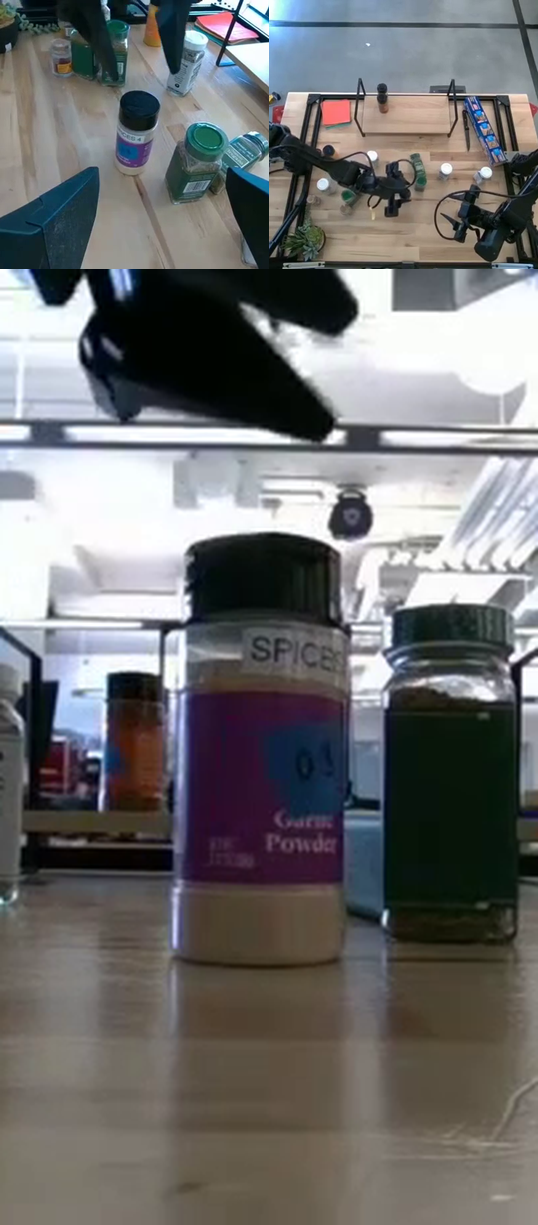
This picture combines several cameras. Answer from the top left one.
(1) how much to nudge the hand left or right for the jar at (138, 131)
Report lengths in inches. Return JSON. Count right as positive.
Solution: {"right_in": -0.5}
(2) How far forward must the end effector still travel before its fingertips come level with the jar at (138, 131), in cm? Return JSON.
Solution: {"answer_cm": 14.9}
